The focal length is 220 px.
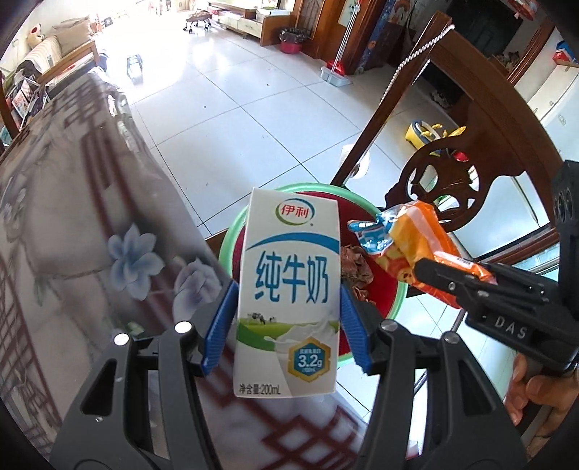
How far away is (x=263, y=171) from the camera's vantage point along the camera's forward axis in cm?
111.8

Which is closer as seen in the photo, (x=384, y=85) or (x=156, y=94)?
(x=156, y=94)

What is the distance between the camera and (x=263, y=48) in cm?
171.2

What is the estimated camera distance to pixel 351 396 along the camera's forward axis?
0.76m

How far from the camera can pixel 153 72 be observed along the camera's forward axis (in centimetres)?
136.9

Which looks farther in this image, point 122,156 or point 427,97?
point 427,97

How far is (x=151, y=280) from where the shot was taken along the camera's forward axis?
0.497ft

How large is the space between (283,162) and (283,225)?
1.10 m

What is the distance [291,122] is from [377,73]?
1555mm

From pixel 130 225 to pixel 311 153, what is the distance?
117.2 centimetres

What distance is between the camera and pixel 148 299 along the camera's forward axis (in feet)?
0.48

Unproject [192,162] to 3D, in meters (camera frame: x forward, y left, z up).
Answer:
(1.062, 0.503, 0.339)

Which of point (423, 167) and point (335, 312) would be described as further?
point (423, 167)

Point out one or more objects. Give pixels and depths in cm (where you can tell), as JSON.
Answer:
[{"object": "bin", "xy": [231, 235], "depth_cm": 24.8}, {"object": "flowered cloth", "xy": [72, 235]}, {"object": "wrapper", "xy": [419, 235], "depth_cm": 15.3}]

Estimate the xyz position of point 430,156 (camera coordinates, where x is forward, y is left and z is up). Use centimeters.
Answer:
(33.0, -26.0, 12.8)

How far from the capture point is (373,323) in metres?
0.08

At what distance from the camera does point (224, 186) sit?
1045mm

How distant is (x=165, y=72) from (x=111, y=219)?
79.75 inches
